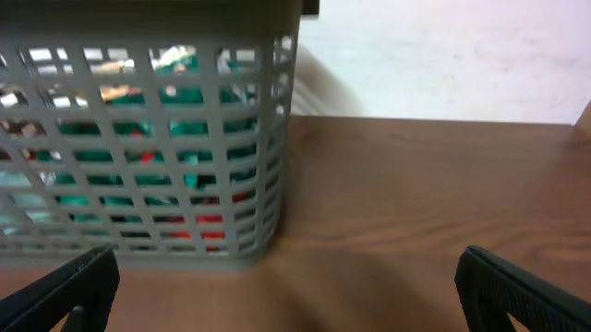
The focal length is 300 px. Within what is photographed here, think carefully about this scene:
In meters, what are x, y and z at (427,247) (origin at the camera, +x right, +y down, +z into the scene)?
(0.159, 0.099, 0.354)

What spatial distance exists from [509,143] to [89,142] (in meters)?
0.65

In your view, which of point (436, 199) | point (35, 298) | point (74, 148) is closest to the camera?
point (35, 298)

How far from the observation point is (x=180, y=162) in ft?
0.70

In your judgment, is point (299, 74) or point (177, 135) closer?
point (177, 135)

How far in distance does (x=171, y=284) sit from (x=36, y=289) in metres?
0.27

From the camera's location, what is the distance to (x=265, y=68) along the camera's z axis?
7.10 inches

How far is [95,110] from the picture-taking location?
18.3cm

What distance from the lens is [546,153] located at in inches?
20.70

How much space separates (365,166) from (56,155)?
1.309 ft

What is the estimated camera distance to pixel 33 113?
18.3cm

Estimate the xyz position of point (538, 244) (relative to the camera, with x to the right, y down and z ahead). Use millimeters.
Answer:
(297, 97, 358)

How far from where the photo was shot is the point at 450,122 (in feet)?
2.04

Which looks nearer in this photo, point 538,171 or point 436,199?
point 436,199

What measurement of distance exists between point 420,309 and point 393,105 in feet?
1.41

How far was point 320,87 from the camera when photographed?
0.60 m

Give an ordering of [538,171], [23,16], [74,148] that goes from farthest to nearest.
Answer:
[538,171] > [74,148] > [23,16]

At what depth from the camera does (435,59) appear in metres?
0.56

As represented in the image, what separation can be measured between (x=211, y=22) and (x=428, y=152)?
467 mm

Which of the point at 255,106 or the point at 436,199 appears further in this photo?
the point at 436,199

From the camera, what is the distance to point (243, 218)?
0.27m

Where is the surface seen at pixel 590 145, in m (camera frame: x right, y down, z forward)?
(0.552, -0.036, 0.551)

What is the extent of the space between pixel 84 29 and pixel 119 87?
0.04 m
